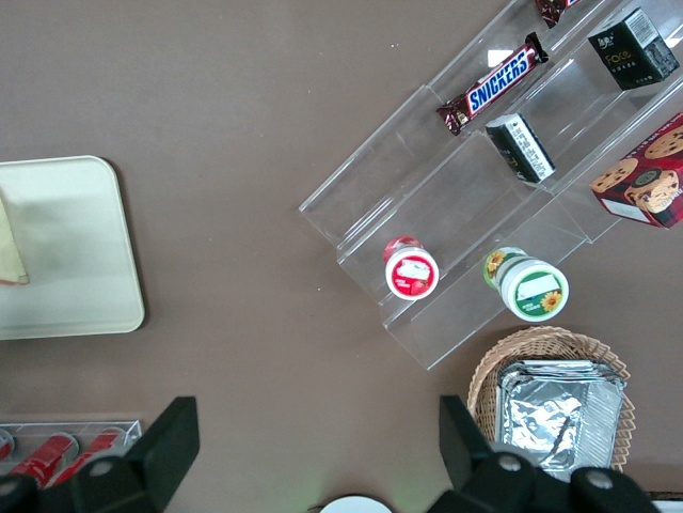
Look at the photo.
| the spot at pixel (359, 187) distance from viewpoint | 580 mm |
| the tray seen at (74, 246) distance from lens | 619 mm |
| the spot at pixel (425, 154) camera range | 569 mm |
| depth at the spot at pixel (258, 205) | 594 mm |
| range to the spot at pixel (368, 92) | 553 mm |
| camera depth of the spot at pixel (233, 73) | 552 mm |
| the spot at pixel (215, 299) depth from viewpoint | 630 mm |
